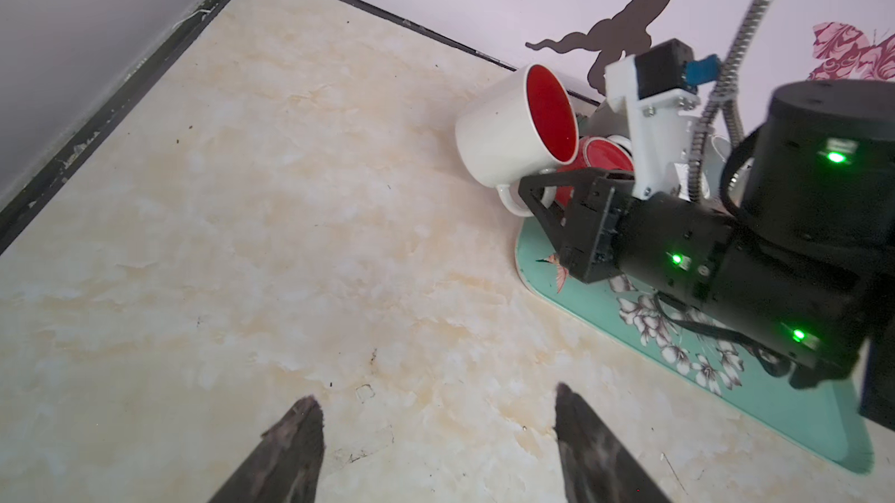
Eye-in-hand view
**Question:** From the camera, how far is the red mug at <599, 153>?
**Answer:** 40.5 cm, roughly.

**Question:** Figure out whether the white mug at <517, 132> lies left or right of the hand.
**Answer:** Right, no doubt.

**Question:** How far must you still advance to be level with the white mug at <517, 132>?
**Answer:** That'd be 24.0 cm.

**Question:** From the wrist camera view, is the red mug at <599, 153> on the gripper's left side?
**Answer:** No

